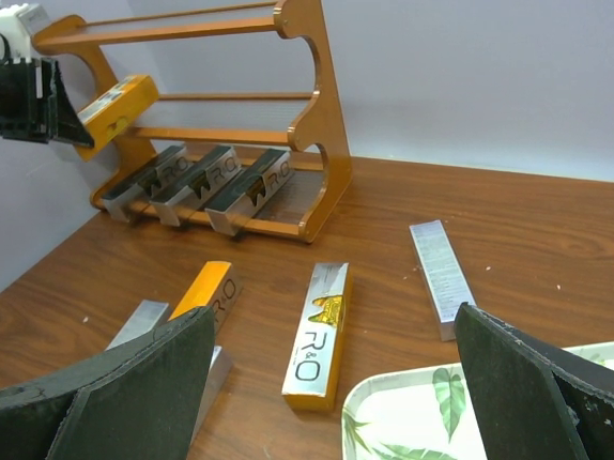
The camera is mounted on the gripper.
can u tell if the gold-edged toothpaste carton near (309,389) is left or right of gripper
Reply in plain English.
The side of the gripper that the gold-edged toothpaste carton near (309,389) is on is the left.
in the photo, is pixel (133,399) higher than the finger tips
No.
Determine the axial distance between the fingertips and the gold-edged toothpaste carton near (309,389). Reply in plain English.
The along-axis distance from the fingertips to the gold-edged toothpaste carton near (309,389) works out to 9.4 centimeters.
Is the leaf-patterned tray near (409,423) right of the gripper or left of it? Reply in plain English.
With the gripper as reference, the leaf-patterned tray near (409,423) sits to the right.
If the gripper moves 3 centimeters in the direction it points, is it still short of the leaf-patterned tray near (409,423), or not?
Yes
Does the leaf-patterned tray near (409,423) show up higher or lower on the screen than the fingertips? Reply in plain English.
In the shot, the leaf-patterned tray near (409,423) appears lower than the fingertips.
